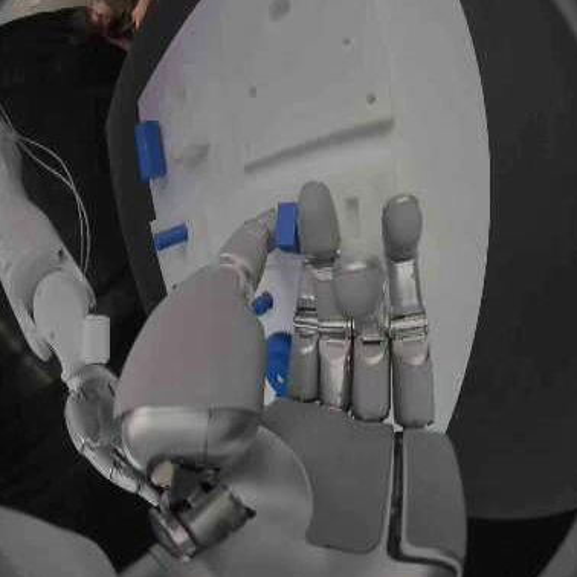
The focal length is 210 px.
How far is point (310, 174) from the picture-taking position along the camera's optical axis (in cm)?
12.2

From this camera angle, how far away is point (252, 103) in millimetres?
120

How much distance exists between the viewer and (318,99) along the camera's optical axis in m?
0.10

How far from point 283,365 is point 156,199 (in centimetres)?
26.6

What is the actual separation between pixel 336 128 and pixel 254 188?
7.5 centimetres

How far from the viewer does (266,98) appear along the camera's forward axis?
0.371ft

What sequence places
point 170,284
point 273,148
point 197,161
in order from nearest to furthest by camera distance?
1. point 273,148
2. point 197,161
3. point 170,284

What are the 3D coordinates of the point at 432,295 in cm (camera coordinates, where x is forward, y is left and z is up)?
(10.4, -8.6, -0.4)

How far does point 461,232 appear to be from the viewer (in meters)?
0.09

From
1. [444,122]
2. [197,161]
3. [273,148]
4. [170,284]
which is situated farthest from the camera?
[170,284]

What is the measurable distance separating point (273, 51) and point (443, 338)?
18.5 centimetres

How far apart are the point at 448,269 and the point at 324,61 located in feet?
0.38

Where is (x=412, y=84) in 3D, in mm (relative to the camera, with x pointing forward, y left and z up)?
(74, -66, 84)

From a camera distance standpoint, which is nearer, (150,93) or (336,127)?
(336,127)

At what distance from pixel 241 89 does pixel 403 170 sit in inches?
4.76

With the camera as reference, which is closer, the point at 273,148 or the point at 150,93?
the point at 273,148

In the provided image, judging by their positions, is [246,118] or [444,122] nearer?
[444,122]

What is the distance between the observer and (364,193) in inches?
4.05

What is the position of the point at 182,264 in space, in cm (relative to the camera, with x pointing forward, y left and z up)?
(23.5, 13.3, 2.3)

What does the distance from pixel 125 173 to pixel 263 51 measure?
432 millimetres

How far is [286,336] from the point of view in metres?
0.18

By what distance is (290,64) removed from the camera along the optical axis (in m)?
0.10

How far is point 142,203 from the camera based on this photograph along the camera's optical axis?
31.6 centimetres
